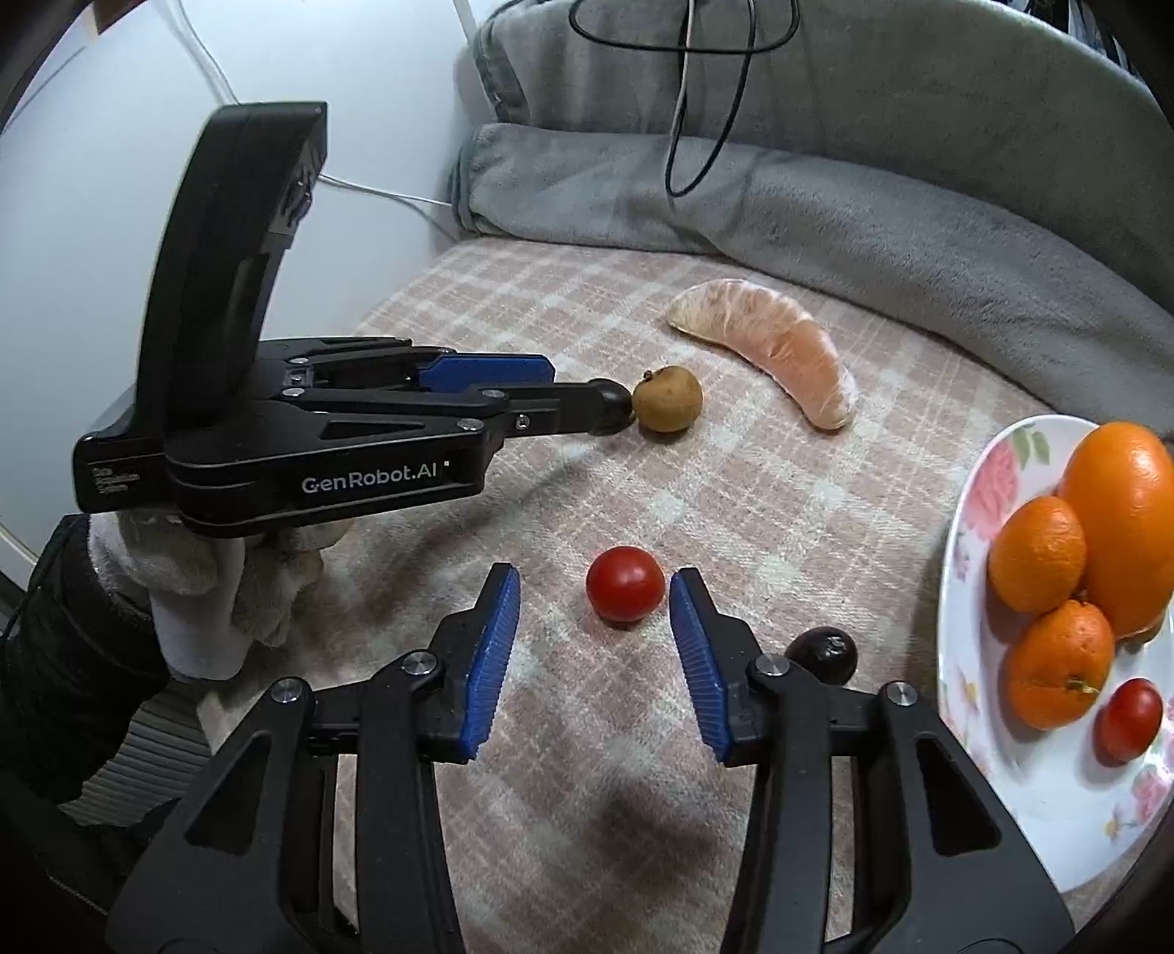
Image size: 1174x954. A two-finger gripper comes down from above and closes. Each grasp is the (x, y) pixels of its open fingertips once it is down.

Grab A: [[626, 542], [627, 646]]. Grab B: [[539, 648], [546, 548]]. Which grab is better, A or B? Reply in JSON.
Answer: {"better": "A", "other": "misses"}

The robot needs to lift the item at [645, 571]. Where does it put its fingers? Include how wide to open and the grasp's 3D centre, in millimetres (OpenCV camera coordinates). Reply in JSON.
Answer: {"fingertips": [[564, 616], [693, 566]], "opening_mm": 47, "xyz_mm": [13, 44, 148]}

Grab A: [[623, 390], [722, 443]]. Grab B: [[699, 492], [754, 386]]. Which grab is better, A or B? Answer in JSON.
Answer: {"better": "A", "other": "misses"}

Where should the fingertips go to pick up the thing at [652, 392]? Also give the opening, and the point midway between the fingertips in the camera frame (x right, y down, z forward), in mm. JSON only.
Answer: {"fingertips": [[645, 367], [694, 472]], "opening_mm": 64, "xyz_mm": [33, -21, 189]}

